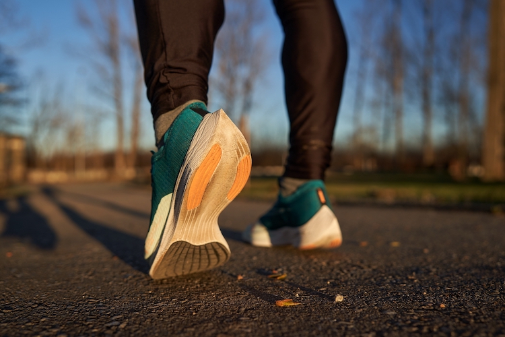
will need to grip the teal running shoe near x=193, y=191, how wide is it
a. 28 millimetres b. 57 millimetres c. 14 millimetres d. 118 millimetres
d. 118 millimetres
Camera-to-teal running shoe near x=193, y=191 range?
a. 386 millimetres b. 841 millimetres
b. 841 millimetres
